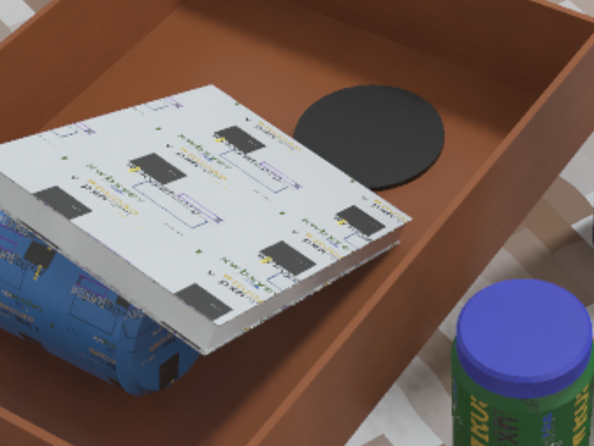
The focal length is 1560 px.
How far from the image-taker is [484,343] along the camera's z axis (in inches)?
27.03

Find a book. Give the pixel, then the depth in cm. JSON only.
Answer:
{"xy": [190, 211], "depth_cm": 78.6}

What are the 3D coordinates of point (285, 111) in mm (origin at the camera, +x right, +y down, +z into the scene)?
(-7, -69, 983)

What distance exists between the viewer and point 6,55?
939 millimetres

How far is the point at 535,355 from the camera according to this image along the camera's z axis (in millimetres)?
679

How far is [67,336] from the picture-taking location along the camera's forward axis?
0.798 metres

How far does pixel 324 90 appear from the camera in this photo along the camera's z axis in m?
0.994

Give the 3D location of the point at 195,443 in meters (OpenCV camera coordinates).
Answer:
(-0.052, 0.114, 0.810)

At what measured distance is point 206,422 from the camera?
819 mm

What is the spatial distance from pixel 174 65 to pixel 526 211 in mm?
260

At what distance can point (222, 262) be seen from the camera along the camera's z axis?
75.5 centimetres

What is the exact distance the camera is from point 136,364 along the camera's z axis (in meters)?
0.791

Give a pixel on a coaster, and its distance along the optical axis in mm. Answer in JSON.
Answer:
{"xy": [373, 134], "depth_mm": 956}
